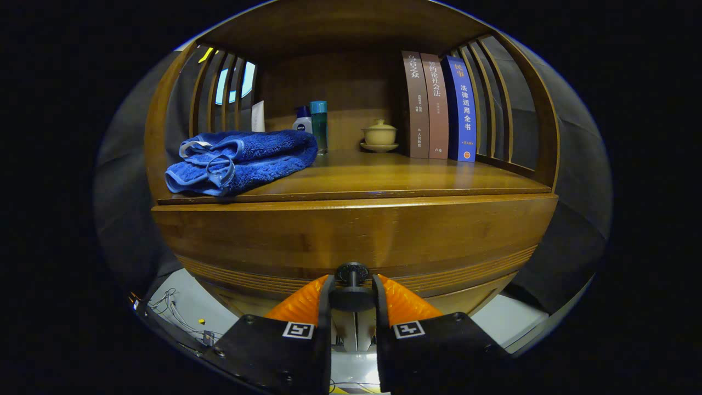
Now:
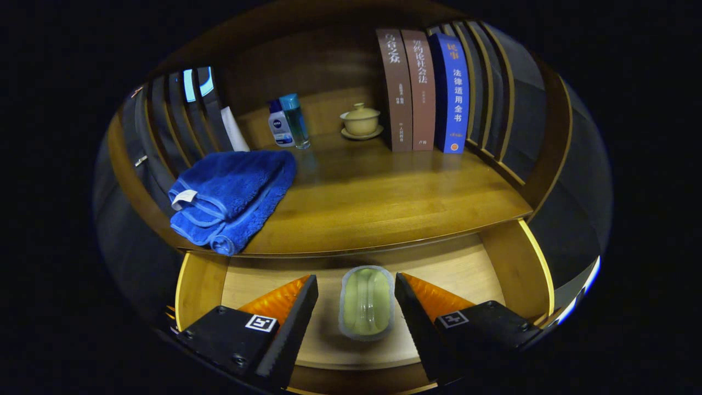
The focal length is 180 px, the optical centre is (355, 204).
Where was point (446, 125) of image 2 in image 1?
[458, 133]
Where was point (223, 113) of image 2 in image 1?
[254, 107]
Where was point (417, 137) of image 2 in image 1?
[433, 145]
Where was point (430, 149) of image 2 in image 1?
[445, 158]
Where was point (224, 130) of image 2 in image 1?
[250, 123]
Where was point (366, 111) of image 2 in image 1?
[385, 125]
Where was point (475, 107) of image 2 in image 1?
[480, 121]
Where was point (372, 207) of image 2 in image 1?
[401, 175]
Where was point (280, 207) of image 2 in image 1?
[295, 174]
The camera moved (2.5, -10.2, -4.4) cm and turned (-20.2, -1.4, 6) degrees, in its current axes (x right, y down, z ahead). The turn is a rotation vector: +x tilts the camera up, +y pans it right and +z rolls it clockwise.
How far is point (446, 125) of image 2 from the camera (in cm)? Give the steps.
Same point in image 1: (458, 133)
Lens distortion: too large to triangulate
Depth ~ 22.9 cm
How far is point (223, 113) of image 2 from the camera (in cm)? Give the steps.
Same point in image 1: (254, 107)
Lens distortion: too large to triangulate
Depth ~ 25.8 cm
